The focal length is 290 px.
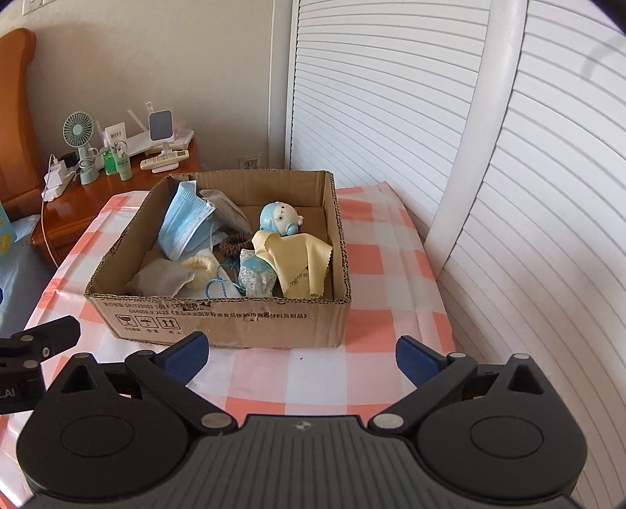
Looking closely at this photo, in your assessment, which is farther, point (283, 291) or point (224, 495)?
point (283, 291)

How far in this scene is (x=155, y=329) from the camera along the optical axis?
256 mm

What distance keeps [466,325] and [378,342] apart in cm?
18.1

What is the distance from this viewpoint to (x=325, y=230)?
1.322 feet

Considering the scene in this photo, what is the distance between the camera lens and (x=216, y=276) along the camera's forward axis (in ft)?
1.030

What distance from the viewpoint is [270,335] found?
0.262m

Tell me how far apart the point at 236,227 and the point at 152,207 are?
0.128 m

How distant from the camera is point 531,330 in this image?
0.263 meters

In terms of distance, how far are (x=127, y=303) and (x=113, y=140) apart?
57.3 centimetres

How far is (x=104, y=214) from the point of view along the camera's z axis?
44.0 cm

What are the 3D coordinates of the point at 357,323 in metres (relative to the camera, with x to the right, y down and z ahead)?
(0.060, 0.059, 0.310)

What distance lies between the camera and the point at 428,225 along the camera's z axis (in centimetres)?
46.2

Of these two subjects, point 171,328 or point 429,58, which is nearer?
point 171,328

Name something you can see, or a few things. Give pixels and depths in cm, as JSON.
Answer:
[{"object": "box", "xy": [243, 320], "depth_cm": 24.5}]

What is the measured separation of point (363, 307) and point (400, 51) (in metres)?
0.434

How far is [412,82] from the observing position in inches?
15.17

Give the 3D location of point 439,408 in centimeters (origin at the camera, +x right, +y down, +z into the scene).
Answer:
(3.5, 3.6, 6.3)

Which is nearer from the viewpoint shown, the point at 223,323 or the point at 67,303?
the point at 223,323
